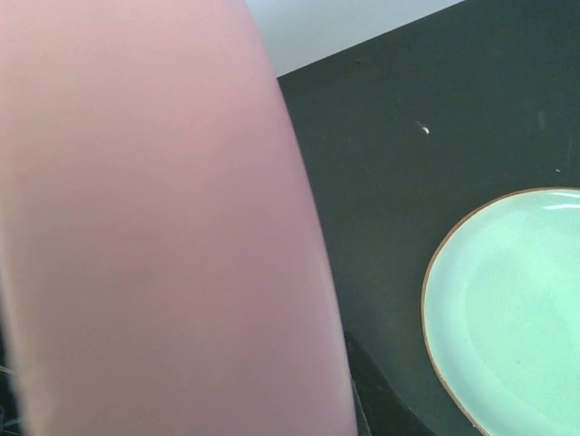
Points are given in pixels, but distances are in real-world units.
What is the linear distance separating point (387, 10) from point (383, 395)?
17.20 inches

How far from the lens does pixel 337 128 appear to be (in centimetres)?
38.7

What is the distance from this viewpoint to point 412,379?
274 millimetres

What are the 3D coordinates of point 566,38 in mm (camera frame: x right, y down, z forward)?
(268, -174, 359)

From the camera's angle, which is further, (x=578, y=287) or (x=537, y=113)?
(x=537, y=113)

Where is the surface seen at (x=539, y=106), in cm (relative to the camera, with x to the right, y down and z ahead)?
(22.8, -10.2, 33.7)

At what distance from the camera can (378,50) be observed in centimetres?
41.6

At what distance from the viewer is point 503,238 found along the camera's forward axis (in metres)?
0.29

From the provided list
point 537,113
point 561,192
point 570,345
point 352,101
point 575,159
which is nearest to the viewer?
point 570,345

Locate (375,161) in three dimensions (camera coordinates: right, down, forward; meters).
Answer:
(0.082, -0.054, 0.359)

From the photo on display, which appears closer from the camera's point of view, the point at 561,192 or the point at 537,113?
the point at 561,192

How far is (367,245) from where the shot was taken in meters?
0.33

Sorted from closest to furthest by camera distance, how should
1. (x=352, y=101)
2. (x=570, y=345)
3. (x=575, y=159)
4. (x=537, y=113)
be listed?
(x=570, y=345) < (x=575, y=159) < (x=537, y=113) < (x=352, y=101)

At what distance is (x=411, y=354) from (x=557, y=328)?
0.10 m

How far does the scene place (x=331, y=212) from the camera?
349 mm

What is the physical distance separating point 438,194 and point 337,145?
111 millimetres

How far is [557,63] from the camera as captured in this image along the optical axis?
351 mm

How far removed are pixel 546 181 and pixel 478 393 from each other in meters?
0.18

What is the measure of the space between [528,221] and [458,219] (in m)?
0.05

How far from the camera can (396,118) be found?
37.3 cm

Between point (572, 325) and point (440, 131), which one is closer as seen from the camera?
point (572, 325)

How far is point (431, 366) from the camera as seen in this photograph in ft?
0.90
